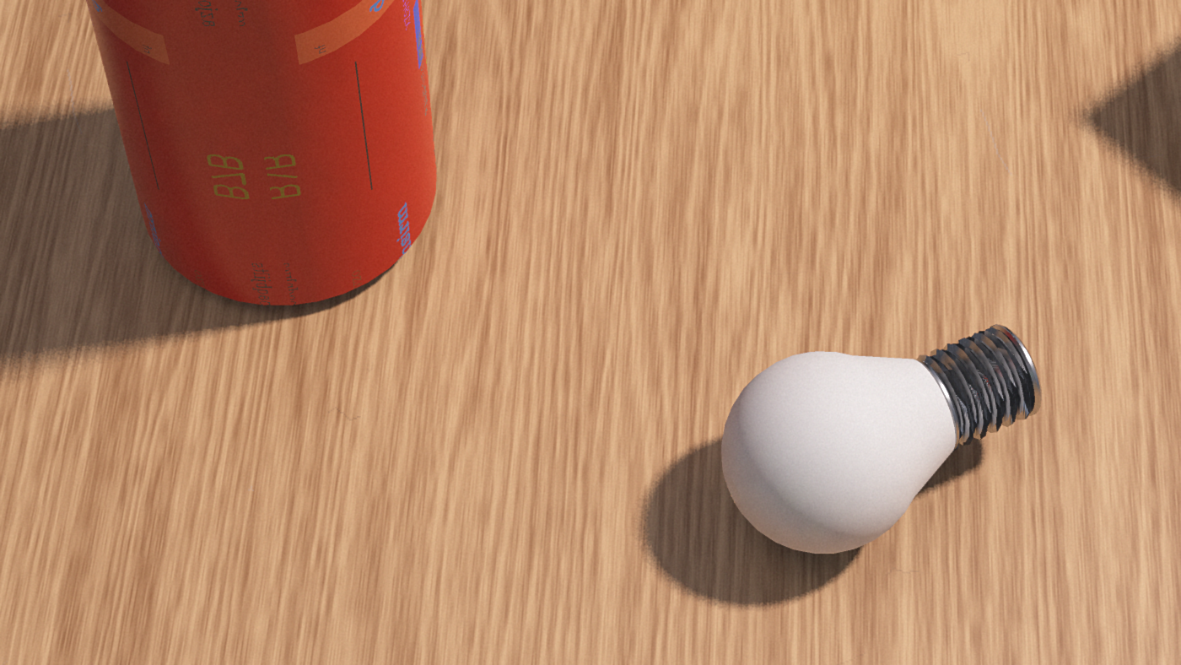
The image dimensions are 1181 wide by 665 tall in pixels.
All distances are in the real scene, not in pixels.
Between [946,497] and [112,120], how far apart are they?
0.261m

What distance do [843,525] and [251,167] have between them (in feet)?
0.562

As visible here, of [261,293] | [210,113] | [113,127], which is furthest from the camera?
[113,127]

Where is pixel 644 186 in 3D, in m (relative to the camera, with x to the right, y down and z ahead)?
(0.015, -0.041, 0.704)

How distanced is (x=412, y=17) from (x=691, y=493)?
142 mm

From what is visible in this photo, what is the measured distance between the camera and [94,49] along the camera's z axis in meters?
0.732

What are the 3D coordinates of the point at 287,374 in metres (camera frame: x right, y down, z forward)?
(-0.081, 0.011, 0.670)

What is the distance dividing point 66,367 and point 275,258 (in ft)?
0.218

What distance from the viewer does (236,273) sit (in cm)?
66.4

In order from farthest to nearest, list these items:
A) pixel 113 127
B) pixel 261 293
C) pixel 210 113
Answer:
1. pixel 113 127
2. pixel 261 293
3. pixel 210 113

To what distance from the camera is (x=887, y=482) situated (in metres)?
0.607

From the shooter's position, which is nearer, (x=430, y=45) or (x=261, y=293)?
(x=261, y=293)

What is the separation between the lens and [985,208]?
700 mm

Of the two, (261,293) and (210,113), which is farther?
(261,293)

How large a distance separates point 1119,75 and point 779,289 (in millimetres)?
126

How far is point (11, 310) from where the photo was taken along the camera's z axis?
26.85 inches

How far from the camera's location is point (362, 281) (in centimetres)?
67.7

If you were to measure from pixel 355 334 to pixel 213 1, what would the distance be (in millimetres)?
132

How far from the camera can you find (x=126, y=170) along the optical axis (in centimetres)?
70.8

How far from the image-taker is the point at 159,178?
64.4 cm

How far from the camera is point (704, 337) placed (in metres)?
0.676

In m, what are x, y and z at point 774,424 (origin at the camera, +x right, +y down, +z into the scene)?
(0.045, 0.022, 0.607)
